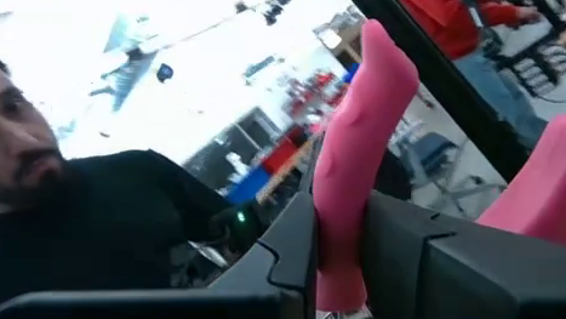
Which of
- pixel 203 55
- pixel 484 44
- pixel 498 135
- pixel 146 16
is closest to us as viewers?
pixel 498 135

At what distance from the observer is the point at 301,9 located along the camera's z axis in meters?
4.024

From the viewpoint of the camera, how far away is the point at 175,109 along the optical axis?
3.666 meters

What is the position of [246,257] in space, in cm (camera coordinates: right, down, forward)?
(-0.6, 1.7, 7.0)

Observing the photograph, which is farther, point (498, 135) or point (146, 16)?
point (146, 16)

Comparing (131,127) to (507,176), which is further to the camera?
(131,127)

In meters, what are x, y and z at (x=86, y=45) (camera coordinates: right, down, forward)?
(-1.375, -0.802, 2.801)

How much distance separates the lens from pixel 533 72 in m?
1.673

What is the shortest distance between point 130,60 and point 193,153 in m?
0.983

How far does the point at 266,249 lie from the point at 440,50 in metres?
0.458

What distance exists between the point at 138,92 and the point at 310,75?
66.23 inches

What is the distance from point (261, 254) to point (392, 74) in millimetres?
46

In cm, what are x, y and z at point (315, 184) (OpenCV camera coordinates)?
(0.8, 0.6, 9.8)

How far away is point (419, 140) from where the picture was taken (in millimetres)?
2888

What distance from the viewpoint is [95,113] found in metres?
3.276

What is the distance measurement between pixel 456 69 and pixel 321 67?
12.326ft

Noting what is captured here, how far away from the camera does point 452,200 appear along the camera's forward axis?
285.9cm

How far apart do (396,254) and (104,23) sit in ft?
10.424

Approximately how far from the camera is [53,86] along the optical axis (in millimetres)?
2782

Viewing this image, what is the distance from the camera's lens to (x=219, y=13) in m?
3.595

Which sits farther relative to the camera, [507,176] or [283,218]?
[507,176]

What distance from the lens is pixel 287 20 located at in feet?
13.059

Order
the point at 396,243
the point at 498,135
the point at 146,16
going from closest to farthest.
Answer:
the point at 396,243 < the point at 498,135 < the point at 146,16
